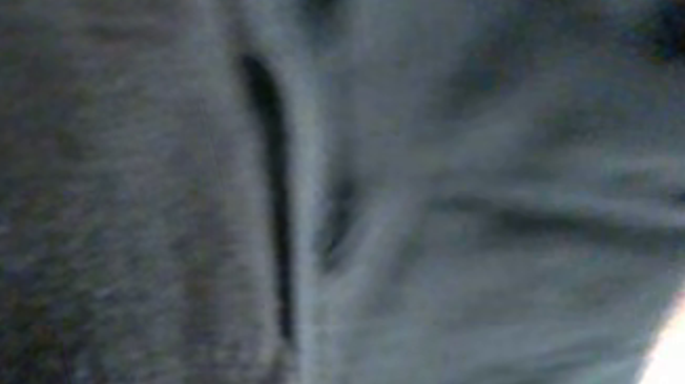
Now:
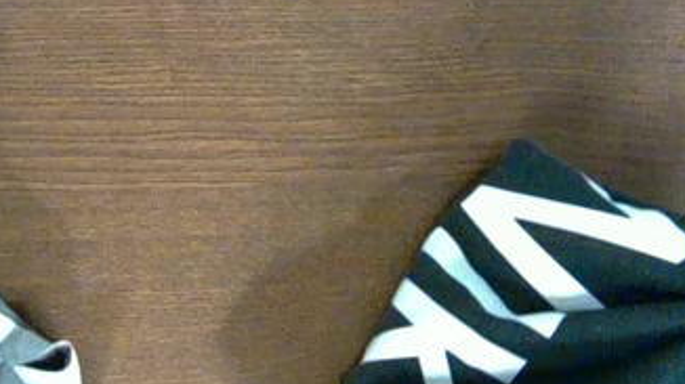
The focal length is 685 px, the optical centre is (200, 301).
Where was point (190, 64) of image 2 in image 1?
out of view
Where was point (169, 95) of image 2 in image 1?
out of view
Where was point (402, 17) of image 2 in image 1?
out of view
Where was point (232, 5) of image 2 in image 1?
out of view
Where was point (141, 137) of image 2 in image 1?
out of view
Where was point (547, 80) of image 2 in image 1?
out of view
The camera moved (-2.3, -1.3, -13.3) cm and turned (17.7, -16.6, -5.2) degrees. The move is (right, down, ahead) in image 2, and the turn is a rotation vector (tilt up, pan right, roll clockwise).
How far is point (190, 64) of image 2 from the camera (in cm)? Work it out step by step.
Match in image 1: out of view, so can't triangulate
Depth ≈ 33.8 cm
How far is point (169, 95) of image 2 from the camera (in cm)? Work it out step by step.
Match in image 1: out of view, so can't triangulate
Depth ≈ 34.0 cm
